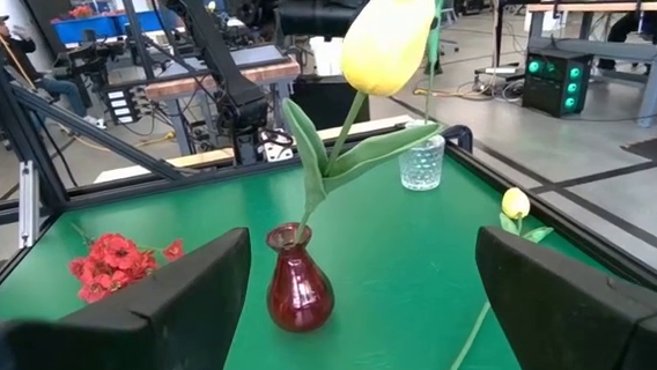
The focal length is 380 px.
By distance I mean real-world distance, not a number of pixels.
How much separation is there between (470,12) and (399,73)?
6254 millimetres

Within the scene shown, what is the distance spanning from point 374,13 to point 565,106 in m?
3.674

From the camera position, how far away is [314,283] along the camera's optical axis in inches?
14.12

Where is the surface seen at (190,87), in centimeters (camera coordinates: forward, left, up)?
(196.4, 72.9, 51.5)

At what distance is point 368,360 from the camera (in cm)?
33.5

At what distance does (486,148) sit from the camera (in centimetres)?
283.3

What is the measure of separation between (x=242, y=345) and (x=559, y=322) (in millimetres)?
343

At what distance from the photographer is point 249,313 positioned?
0.403m

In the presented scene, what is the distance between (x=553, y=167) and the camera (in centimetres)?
244.9

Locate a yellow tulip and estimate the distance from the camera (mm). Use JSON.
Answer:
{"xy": [385, 39], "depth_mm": 158}

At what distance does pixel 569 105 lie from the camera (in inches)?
125.74

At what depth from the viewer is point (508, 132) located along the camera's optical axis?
3.058 meters

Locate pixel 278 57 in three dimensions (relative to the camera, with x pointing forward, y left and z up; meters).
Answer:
(2.132, 0.287, 0.727)

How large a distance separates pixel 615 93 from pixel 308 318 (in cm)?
423.8

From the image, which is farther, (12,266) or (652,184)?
(652,184)

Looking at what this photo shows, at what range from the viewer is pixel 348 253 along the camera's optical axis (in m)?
0.477

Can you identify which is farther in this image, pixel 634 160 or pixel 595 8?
pixel 595 8

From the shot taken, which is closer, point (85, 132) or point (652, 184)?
point (85, 132)
